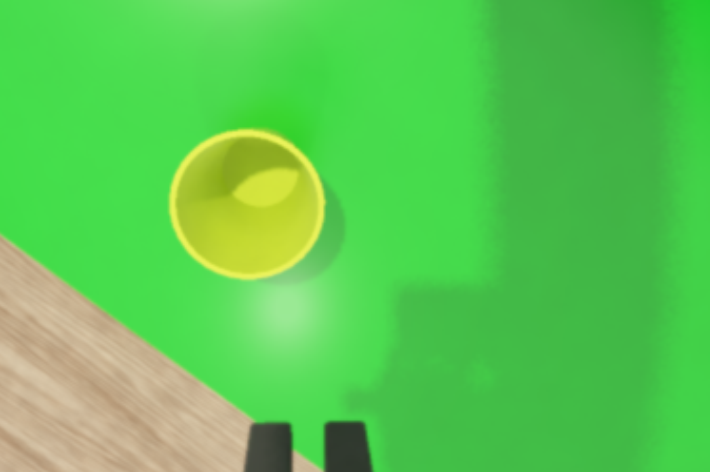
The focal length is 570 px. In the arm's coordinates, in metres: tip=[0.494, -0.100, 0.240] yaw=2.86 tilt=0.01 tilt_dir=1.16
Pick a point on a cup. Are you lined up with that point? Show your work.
Cup: pixel (246, 204)
Going straight down, the gripper lands at: (306, 168)
Gap right in the picture: about -0.045 m
Gap up in the picture: about -0.045 m
Picture right, in the arm's axes = (cos(yaw), sin(yaw)) = (cos(2.86), sin(2.86)) = (-0.961, 0.278)
Picture up, in the arm's axes = (-sin(yaw), cos(yaw)) = (-0.278, -0.961)
Move = gap right * picture right + gap up * picture up = -0.045 * (-0.961, 0.278) + (-0.045) * (-0.278, -0.961) = (0.056, 0.031) m
Target = tip + move = (0.494, -0.100) + (0.056, 0.031) = (0.550, -0.069) m
Length of the move = sqrt(0.056^2 + 0.031^2) = 0.064 m
Lined up (within 0.02 m)? 0.064 >= 0.02, so no
